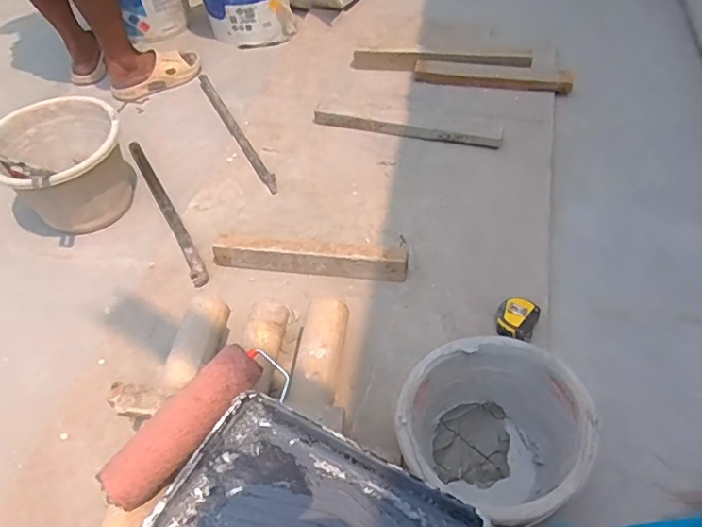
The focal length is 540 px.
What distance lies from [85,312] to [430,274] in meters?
0.666

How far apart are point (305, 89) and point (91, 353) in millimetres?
887

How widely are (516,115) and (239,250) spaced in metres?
0.771

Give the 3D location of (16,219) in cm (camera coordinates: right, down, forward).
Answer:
(-73.4, -9.5, 121.8)

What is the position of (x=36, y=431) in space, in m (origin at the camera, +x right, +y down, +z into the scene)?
(-0.509, 0.272, 0.885)

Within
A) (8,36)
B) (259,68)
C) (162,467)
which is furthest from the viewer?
(8,36)

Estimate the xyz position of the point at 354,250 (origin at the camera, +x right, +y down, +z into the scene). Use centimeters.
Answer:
(0.7, -2.4, 104.9)

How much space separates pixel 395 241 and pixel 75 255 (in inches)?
26.19

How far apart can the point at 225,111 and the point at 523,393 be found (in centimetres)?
105.9

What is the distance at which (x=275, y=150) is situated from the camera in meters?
1.322

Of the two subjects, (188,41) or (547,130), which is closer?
(547,130)

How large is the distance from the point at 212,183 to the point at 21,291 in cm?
44.3

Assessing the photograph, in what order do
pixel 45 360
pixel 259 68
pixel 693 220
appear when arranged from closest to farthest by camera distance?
pixel 45 360, pixel 693 220, pixel 259 68

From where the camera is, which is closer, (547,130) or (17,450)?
(17,450)

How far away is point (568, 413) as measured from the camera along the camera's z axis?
2.349 ft

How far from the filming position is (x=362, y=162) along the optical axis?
126.9 cm

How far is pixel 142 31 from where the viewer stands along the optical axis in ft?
5.480

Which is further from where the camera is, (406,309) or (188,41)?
(188,41)

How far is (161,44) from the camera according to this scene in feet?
5.583

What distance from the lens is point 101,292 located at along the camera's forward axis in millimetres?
1080

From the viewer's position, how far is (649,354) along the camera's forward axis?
2.983 ft

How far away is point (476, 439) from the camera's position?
32.19 inches

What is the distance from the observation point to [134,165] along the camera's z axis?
1.324 meters
